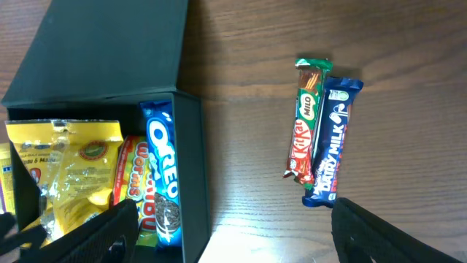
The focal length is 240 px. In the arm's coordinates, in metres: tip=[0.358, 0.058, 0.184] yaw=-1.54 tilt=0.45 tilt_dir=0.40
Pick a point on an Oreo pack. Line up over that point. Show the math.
Oreo pack: at (156, 109)
Spot straight below the gripper: (259, 158)
Offset right in the picture ≈ -0.113 m
Offset up in the picture ≈ 0.058 m
Picture right, in the arm's axes = (cos(yaw), sin(yaw)) = (cos(-1.54), sin(-1.54)) = (0.031, -1.000)
Picture up, in the arm's axes = (-sin(yaw), cos(yaw)) = (1.000, 0.031)
Move = offset right × picture right + offset up × picture up = -0.113 × (0.031, -1.000) + 0.058 × (1.000, 0.031) = (0.054, 0.115) m
Target = tip + move = (0.358, 0.058) + (0.054, 0.115) = (0.412, 0.173) m
Distance to move = √(0.054² + 0.115²) = 0.127 m
Lined up before moving (within 0.02 m)? 0.127 ≥ 0.02, so no
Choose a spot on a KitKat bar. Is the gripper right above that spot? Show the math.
KitKat bar: at (314, 68)
Spot straight below the gripper: (259, 158)
Offset right in the picture ≈ 0.059 m
Offset up in the picture ≈ 0.101 m
Picture right, in the arm's axes = (cos(yaw), sin(yaw)) = (cos(-1.54), sin(-1.54)) = (0.031, -1.000)
Picture up, in the arm's axes = (-sin(yaw), cos(yaw)) = (1.000, 0.031)
Move = offset right × picture right + offset up × picture up = 0.059 × (0.031, -1.000) + 0.101 × (1.000, 0.031) = (0.103, -0.056) m
Target = tip + move = (0.358, 0.058) + (0.103, -0.056) = (0.461, 0.002) m
Distance to move = √(0.103² + (-0.056)²) = 0.117 m
Lined up (within 0.02 m)? 0.117 ≥ 0.02, so no
